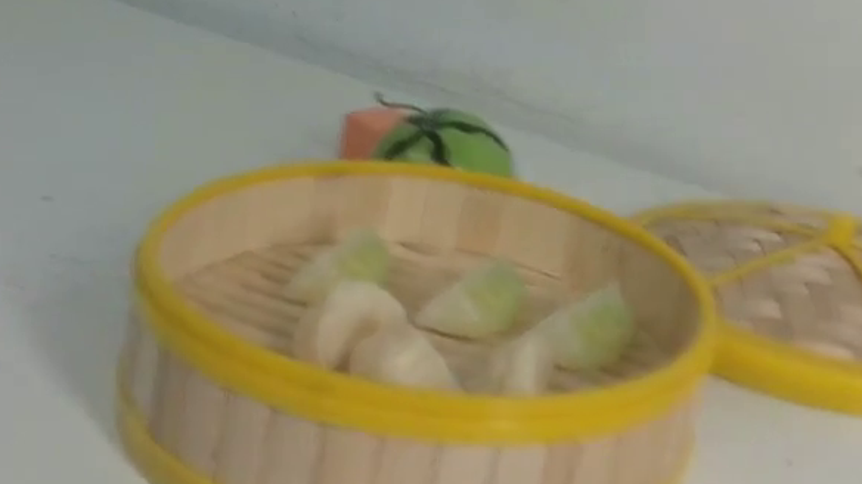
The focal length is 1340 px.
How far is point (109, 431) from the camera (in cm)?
46.0
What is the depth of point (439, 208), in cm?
57.1
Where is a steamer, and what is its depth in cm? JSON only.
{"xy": [415, 409], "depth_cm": 38.5}
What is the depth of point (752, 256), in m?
0.632
